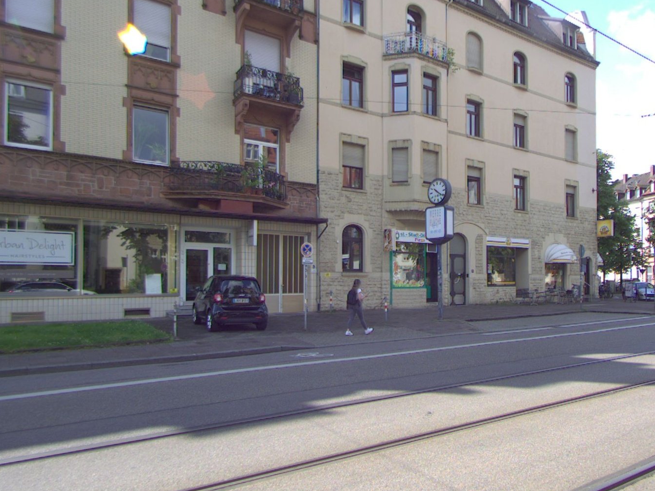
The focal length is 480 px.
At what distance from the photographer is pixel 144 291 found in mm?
16661

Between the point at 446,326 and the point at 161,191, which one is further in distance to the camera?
the point at 161,191

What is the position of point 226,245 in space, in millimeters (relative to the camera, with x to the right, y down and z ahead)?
(-4055, 26, 19861)

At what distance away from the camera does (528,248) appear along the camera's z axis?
27278 millimetres

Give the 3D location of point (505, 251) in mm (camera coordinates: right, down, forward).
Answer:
(10655, 339, 28065)

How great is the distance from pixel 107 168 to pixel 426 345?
11.8 meters

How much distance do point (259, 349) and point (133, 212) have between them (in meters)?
8.10

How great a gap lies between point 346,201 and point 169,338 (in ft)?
36.4

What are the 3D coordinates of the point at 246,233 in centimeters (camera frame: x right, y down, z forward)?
(-301, -43, 1843)

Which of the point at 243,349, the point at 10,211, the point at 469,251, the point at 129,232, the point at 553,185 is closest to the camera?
the point at 243,349

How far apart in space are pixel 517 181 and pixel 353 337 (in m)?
19.1

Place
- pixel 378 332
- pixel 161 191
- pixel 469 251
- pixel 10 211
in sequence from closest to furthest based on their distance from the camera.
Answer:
pixel 378 332, pixel 10 211, pixel 161 191, pixel 469 251

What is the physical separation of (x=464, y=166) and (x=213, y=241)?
1383 cm

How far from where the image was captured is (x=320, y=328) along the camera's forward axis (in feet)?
46.5

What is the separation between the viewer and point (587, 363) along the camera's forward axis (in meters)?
7.96

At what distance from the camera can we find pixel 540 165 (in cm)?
2825

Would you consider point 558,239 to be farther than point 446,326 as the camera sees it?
Yes

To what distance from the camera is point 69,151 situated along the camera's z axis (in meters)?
15.8

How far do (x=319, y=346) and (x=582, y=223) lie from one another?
25574 millimetres

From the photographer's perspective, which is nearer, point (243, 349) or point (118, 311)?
point (243, 349)

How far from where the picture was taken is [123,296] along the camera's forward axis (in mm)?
16324

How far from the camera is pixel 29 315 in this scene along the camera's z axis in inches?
591

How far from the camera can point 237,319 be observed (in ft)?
44.9
